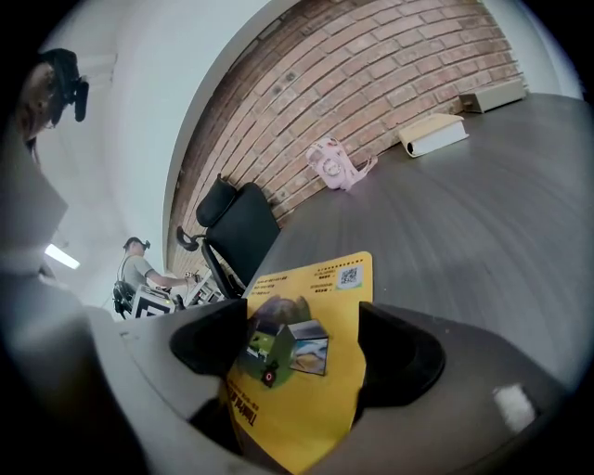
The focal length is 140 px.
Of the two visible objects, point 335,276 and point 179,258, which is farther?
point 179,258

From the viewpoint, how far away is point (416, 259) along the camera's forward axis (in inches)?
4.80

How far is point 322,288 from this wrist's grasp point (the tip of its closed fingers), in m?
0.091

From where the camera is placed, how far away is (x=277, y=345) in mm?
153

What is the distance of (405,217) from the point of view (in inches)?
6.83

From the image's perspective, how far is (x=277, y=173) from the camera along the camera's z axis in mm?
616

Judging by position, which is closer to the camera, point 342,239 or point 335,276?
point 335,276

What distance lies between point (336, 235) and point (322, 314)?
0.153m

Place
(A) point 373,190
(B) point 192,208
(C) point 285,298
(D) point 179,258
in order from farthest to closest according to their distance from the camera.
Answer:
(D) point 179,258 → (B) point 192,208 → (A) point 373,190 → (C) point 285,298

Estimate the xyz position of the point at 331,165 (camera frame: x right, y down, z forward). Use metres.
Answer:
(0.099, -0.211, 0.408)

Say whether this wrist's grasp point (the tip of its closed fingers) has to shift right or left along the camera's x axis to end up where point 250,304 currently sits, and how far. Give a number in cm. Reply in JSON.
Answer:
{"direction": "left", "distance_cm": 10.3}

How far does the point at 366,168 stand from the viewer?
0.391 m

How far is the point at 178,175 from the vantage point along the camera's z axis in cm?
78.5

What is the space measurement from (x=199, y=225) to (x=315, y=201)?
1071mm

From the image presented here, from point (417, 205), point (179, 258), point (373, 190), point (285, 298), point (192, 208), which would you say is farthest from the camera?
point (179, 258)

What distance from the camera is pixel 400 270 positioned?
0.127 metres

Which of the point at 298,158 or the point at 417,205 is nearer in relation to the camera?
the point at 417,205

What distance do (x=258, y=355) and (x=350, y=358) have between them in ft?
0.435

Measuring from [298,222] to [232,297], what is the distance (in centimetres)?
66.4

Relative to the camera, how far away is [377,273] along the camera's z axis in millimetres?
146

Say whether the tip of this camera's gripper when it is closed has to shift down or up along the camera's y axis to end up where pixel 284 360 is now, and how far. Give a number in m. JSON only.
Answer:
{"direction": "down", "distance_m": 0.094}

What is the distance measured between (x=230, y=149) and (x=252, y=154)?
13.4cm

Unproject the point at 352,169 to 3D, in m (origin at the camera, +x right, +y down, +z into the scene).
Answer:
(0.161, -0.198, 0.398)

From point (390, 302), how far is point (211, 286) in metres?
1.555

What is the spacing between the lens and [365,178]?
0.379 metres

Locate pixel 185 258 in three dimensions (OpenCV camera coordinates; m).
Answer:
(-1.665, 0.363, 1.690)

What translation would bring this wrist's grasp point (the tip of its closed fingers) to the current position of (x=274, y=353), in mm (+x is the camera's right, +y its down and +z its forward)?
(-26, 99, 38)
